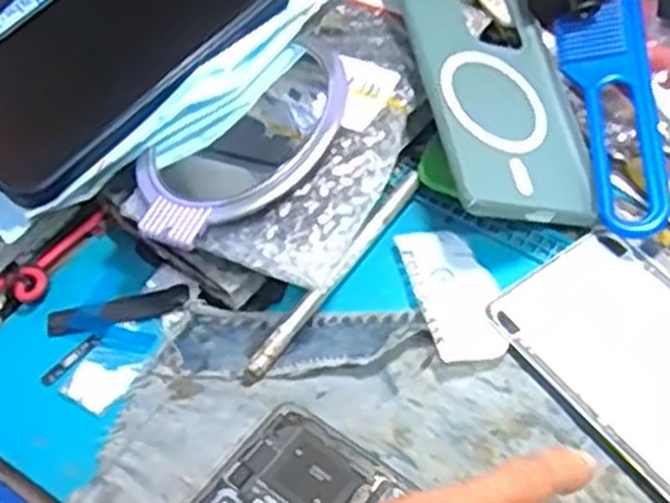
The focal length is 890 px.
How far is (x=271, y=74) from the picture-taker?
16.32 inches

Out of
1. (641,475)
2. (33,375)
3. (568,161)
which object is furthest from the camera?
(568,161)

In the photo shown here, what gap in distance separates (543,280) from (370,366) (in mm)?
84

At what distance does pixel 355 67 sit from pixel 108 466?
0.207 m

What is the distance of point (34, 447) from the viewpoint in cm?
34.5

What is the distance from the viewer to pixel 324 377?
35.5 cm

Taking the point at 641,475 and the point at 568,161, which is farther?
the point at 568,161

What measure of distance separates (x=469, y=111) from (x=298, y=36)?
88mm

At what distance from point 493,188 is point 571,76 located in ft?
0.307

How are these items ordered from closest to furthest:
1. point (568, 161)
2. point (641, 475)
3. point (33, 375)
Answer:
point (641, 475) → point (33, 375) → point (568, 161)

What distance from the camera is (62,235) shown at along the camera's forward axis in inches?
15.80

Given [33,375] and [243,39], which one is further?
[243,39]

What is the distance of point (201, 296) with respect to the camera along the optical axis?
14.95 inches

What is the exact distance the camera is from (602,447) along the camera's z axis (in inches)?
13.15

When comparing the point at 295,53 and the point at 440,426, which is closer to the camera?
the point at 440,426

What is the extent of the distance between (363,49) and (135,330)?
16.6 cm

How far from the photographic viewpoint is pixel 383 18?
0.434 m

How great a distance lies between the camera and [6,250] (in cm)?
39.0

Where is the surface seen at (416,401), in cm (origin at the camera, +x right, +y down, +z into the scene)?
(3.2, 6.0, 34.9)

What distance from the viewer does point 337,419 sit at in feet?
1.128

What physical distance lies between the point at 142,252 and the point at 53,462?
0.102m

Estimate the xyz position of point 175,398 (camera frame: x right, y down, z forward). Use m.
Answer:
(-0.064, 0.059, 0.355)

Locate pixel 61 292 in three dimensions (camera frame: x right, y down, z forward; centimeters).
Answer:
(-11.9, 1.8, 38.9)
